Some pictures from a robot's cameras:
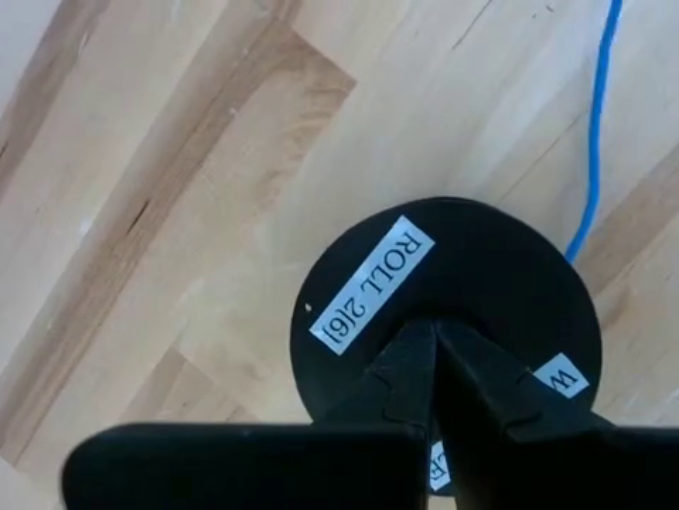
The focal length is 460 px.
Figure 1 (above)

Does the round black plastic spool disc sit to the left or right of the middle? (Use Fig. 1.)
right

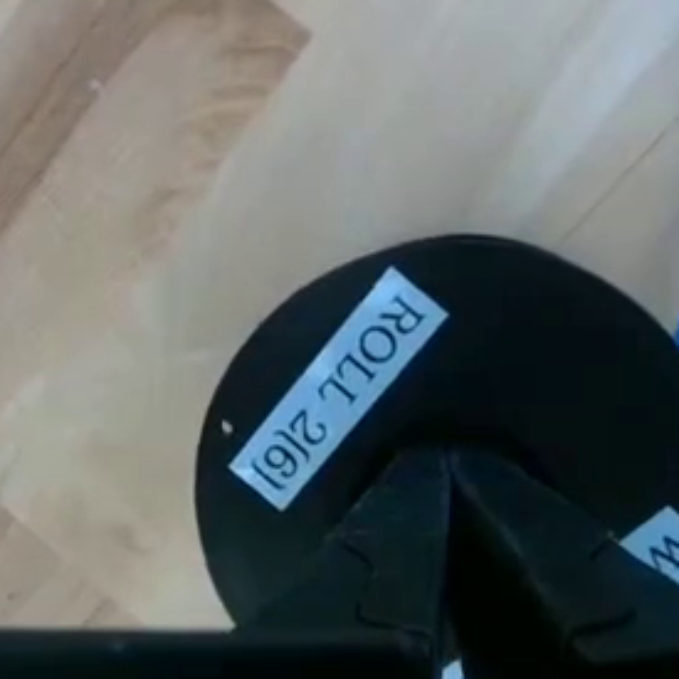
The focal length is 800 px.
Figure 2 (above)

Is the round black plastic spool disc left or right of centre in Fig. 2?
right

